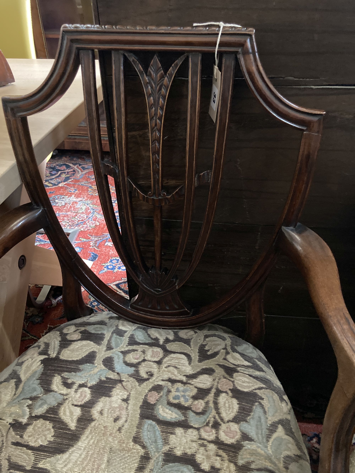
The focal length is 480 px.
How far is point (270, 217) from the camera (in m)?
1.009
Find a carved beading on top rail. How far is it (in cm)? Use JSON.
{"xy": [162, 29], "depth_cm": 70.0}
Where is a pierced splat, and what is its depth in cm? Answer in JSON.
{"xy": [155, 100], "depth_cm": 75.8}
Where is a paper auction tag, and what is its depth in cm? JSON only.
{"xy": [215, 93], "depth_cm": 76.9}
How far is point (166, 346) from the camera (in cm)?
89.2
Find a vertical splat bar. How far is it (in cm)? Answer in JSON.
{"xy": [218, 160], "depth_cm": 78.1}
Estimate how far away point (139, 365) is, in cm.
85.3
